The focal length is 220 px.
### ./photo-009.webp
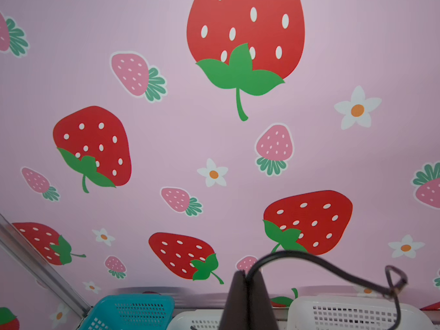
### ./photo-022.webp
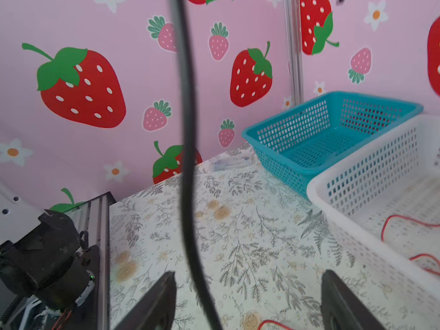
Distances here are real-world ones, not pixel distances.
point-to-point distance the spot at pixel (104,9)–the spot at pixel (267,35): 46 cm.
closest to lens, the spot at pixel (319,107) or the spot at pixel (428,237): The spot at pixel (428,237).
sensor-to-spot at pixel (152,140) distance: 69 cm.
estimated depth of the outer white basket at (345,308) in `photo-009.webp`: 44 cm.
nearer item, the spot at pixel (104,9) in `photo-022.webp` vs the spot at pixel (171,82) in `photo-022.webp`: The spot at pixel (104,9) in `photo-022.webp`.
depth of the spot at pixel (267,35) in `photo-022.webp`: 70 cm.
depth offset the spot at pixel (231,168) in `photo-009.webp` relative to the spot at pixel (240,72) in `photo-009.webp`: 9 cm.
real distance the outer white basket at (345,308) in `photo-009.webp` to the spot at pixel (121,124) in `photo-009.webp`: 58 cm.
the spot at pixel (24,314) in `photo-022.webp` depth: 42 cm.
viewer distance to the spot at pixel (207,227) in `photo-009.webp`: 52 cm.
